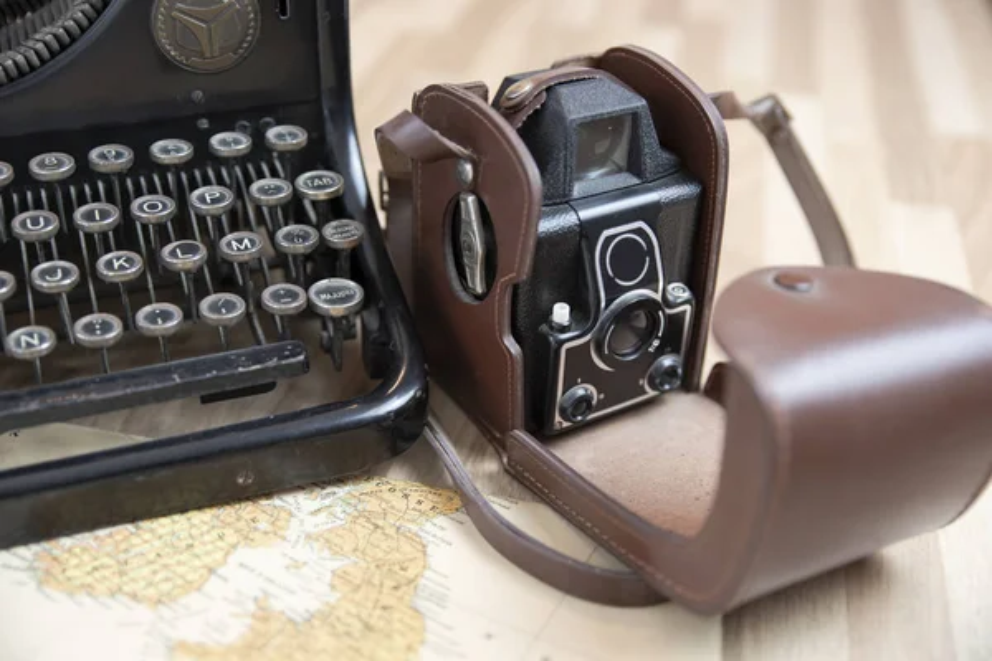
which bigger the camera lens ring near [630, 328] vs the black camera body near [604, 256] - the black camera body
